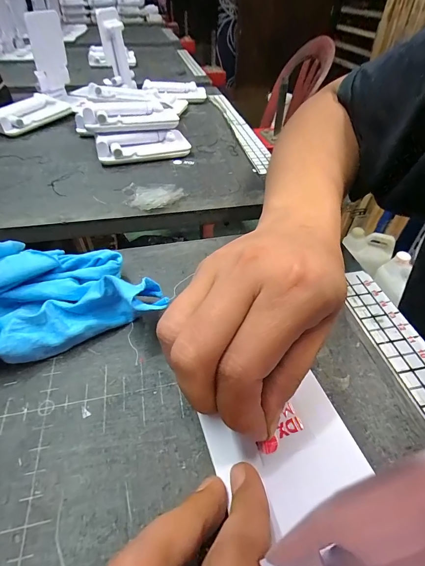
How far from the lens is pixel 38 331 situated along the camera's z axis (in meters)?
0.17

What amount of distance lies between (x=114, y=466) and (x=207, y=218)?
223 millimetres

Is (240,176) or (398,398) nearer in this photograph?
(398,398)

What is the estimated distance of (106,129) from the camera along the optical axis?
0.35 meters

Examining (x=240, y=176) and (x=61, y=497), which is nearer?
(x=61, y=497)

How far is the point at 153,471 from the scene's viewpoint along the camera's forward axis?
0.461 feet

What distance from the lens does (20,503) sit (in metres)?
0.13

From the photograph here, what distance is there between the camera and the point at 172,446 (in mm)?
148

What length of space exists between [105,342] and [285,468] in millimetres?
123

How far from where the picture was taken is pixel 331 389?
0.17m

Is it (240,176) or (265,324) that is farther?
(240,176)

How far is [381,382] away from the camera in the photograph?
0.565 feet

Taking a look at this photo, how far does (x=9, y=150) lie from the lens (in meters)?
0.38

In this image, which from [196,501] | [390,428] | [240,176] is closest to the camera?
[196,501]

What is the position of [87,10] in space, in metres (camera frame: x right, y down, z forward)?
(-0.568, -1.240, 1.375)

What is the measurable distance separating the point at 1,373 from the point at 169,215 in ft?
0.60

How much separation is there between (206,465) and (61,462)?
0.07 meters

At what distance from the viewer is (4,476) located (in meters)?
0.14

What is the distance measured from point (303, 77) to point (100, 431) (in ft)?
4.37

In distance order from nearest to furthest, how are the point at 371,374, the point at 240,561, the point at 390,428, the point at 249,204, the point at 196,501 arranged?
the point at 240,561 < the point at 196,501 < the point at 390,428 < the point at 371,374 < the point at 249,204

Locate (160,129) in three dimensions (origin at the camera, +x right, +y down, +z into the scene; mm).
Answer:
(-62, -186, 364)

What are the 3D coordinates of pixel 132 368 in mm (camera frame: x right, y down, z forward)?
(-47, 50, 177)

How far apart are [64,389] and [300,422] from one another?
5.00 inches
